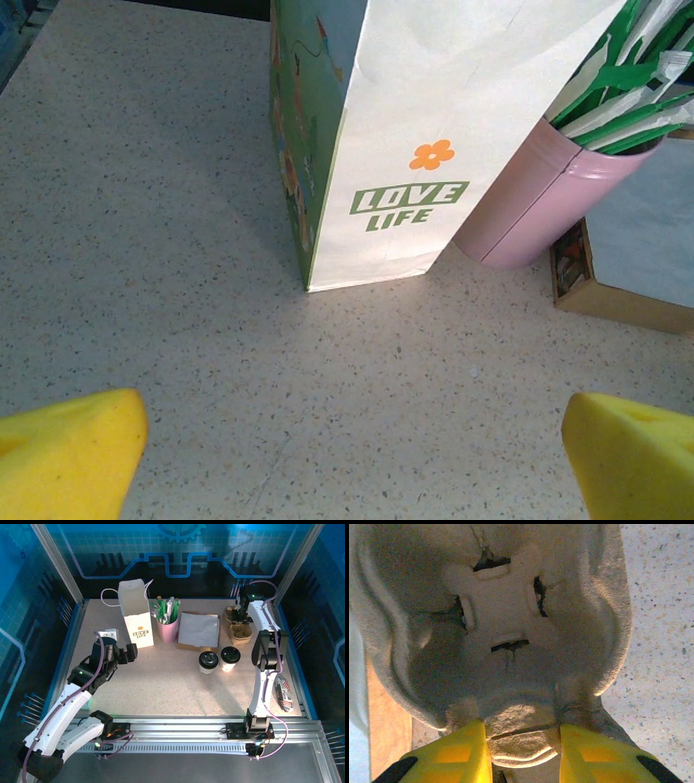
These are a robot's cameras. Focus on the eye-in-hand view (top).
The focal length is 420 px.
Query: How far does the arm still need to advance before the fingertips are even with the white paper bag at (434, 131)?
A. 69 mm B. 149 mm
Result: B.
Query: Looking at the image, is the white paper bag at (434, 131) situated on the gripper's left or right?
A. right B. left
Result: A.
